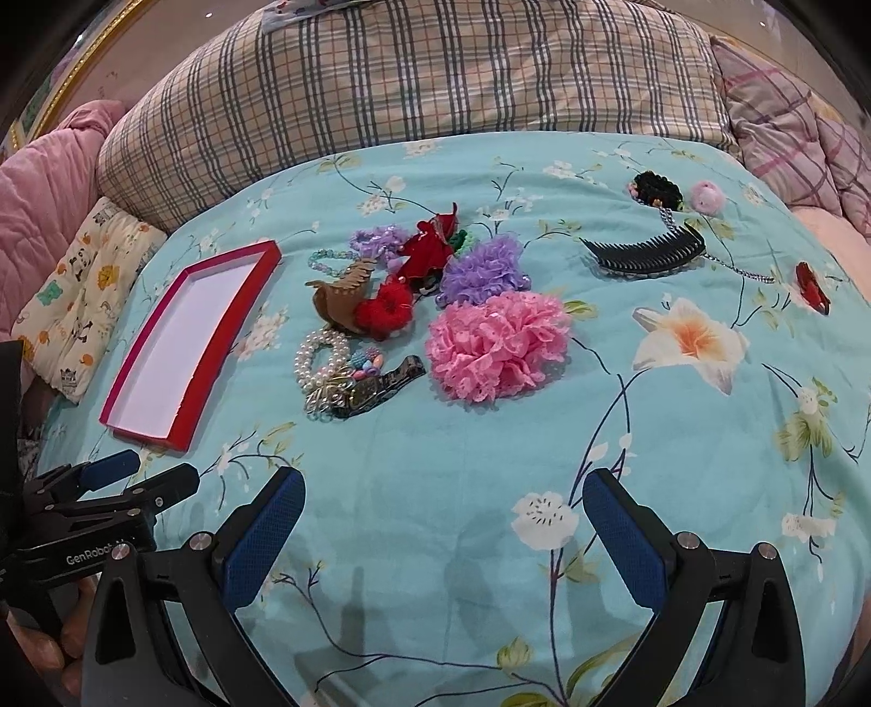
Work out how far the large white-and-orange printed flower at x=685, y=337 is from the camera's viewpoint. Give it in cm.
19.1 centimetres
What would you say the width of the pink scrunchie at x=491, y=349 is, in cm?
8.5 centimetres
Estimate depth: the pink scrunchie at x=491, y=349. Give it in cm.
18.8 centimetres
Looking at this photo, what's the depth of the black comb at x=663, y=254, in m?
0.242 metres
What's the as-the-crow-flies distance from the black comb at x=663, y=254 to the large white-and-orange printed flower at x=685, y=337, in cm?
10.2 centimetres
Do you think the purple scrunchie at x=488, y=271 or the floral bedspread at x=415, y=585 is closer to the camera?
the floral bedspread
